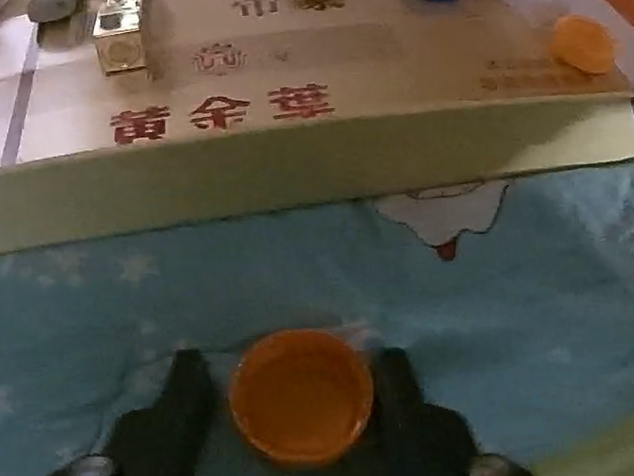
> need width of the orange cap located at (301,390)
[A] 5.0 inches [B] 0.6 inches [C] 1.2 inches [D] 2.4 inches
C
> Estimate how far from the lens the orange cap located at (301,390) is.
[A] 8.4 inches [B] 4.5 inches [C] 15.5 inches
B
